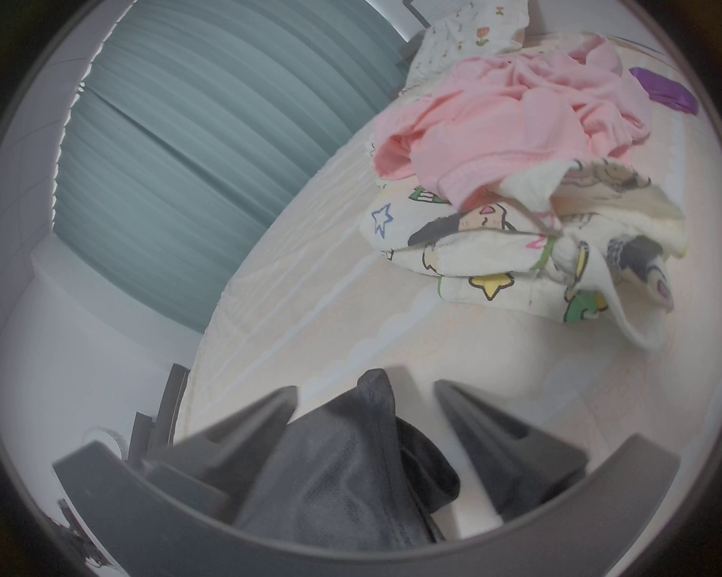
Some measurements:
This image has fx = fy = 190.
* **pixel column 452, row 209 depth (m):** 0.09
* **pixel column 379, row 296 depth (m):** 0.14
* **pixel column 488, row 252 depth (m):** 0.07
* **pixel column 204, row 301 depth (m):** 1.64
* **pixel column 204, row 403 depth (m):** 0.35
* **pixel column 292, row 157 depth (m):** 1.09
